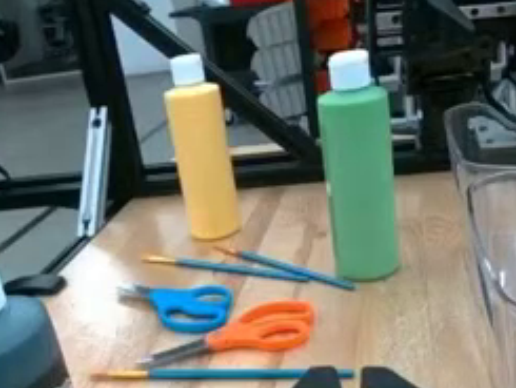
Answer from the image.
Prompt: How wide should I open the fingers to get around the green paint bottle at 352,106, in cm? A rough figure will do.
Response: Roughly 5 cm.

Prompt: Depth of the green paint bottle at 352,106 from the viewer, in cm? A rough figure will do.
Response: 45 cm, roughly.

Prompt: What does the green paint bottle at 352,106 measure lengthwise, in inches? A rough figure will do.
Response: It's 6 in long.

